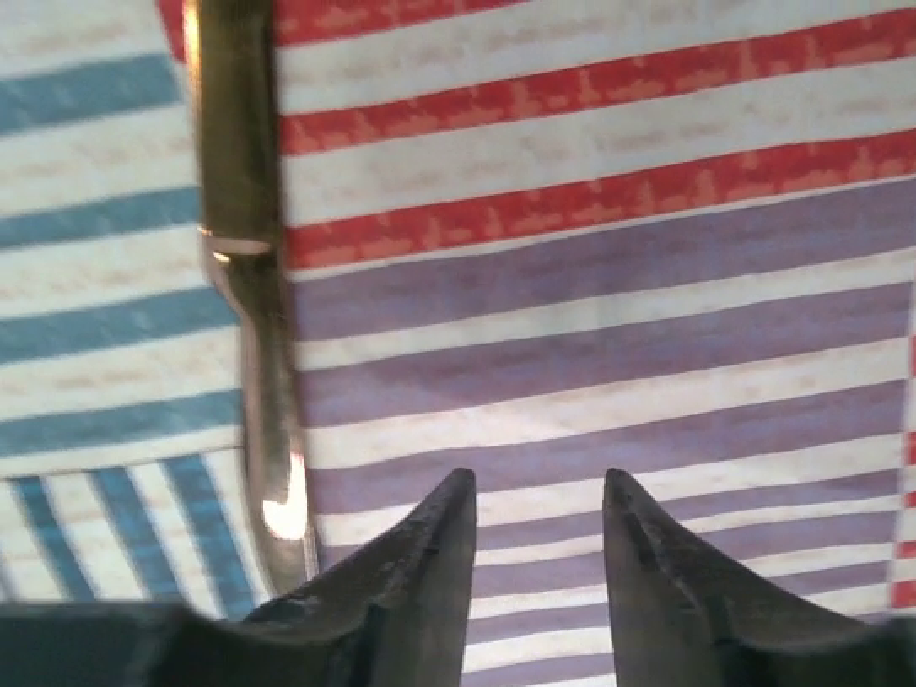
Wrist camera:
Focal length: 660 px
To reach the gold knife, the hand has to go left.
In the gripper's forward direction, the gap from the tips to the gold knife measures 7.1 cm.
